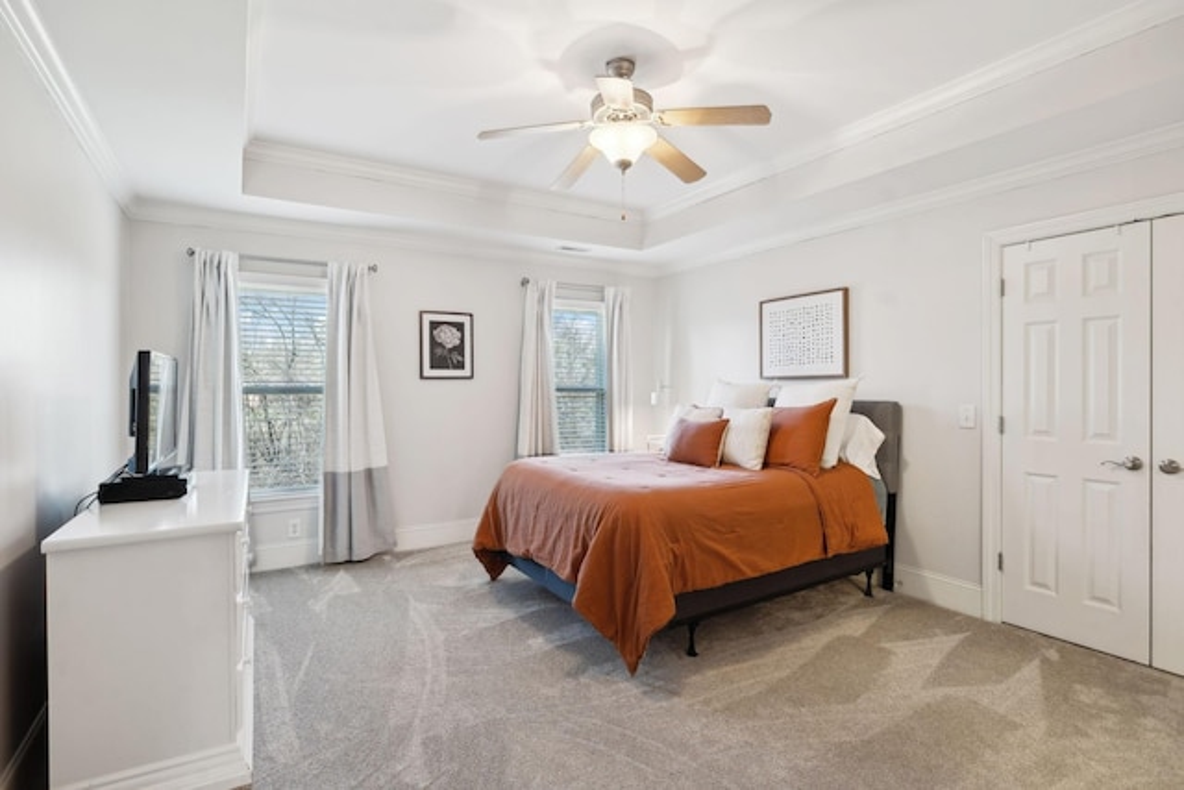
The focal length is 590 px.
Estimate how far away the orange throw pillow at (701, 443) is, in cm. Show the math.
Edges: (668, 461), (728, 420)
Real size ≈ 44.8 cm
Size in the image = √((728 - 668)² + (461 - 420)²) = 73 px
Depth = focal length · real size / size in the image = 590 · 44.8 / 73 = 362.1 cm
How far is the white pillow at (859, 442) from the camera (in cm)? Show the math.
Edges: (863, 415), (863, 473)
Real size ≈ 34.7 cm
Size in the image = 473 - 415 = 58 px
Depth = focal length · real size / size in the image = 590 · 34.7 / 58 = 353.0 cm
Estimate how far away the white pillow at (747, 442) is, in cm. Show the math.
Edges: (747, 408), (748, 470)
Real size ≈ 36.9 cm
Size in the image = √((748 - 747)² + (470 - 408)²) = 62 px
Depth = focal length · real size / size in the image = 590 · 36.9 / 62 = 351.1 cm
